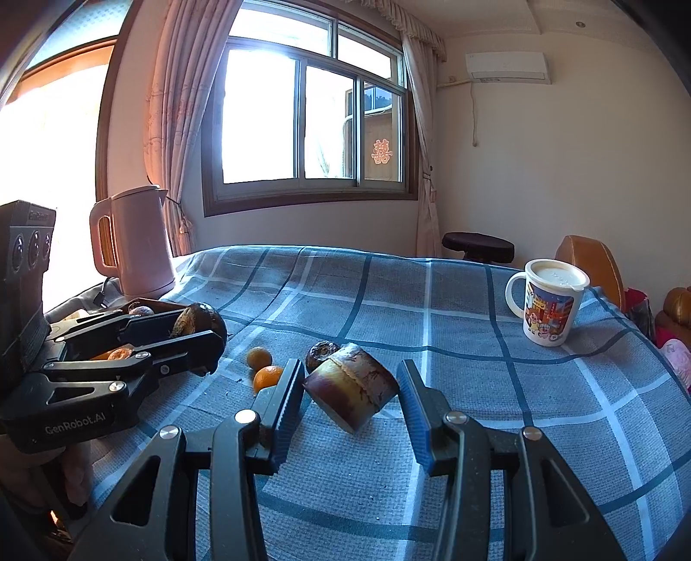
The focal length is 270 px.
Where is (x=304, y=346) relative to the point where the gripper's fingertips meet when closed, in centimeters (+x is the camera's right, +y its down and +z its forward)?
(-5.3, 2.1, 17.2)

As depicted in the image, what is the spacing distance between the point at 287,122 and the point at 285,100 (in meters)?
0.156

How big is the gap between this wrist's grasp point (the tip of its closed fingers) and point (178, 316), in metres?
0.116

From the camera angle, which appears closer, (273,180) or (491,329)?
(491,329)

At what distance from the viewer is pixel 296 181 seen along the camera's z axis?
4.852 ft

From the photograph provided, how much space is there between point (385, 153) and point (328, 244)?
1059 millimetres

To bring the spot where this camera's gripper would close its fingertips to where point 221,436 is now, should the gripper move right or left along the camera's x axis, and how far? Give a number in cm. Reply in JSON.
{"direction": "left", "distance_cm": 4.0}

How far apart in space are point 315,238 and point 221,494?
1660 mm

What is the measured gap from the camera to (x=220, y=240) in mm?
1207

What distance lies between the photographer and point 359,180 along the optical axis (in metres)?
1.835

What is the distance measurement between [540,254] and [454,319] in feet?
7.073

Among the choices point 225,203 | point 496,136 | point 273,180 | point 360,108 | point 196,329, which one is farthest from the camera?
point 496,136

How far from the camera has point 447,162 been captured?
2.224 m

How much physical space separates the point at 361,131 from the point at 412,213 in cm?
91.6

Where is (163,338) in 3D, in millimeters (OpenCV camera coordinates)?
(-126, 28, 148)

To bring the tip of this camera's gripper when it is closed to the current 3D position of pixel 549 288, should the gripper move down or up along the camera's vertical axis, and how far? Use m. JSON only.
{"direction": "up", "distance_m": 0.047}

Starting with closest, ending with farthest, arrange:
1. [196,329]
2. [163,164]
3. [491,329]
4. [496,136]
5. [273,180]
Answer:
[196,329] → [491,329] → [163,164] → [273,180] → [496,136]

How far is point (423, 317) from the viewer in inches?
14.56

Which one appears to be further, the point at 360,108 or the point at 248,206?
the point at 360,108

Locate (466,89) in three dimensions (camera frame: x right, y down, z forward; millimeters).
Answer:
(1129, -1989, 1763)

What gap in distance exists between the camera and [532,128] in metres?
1.508

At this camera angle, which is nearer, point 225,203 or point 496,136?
point 225,203

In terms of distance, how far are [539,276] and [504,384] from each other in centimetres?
15.5

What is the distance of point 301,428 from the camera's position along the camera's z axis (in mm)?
194

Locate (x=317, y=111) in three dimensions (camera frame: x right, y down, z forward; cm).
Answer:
(-20.7, -123.7, 144.8)

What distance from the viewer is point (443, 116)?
204.9 centimetres

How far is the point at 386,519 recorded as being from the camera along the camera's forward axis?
0.119 meters
